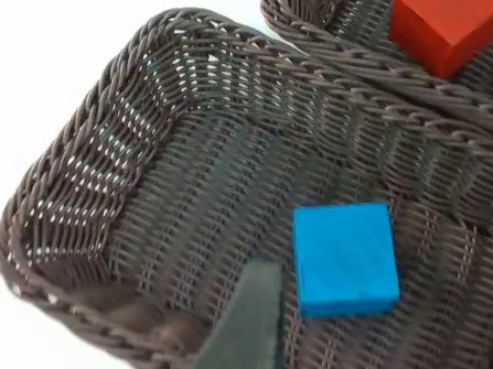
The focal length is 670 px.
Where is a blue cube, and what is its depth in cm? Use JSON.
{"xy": [343, 243], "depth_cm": 34.1}
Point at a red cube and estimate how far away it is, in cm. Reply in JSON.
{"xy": [448, 12], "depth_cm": 38.9}
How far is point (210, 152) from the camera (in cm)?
41.9
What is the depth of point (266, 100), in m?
0.42
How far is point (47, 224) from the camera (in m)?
0.37
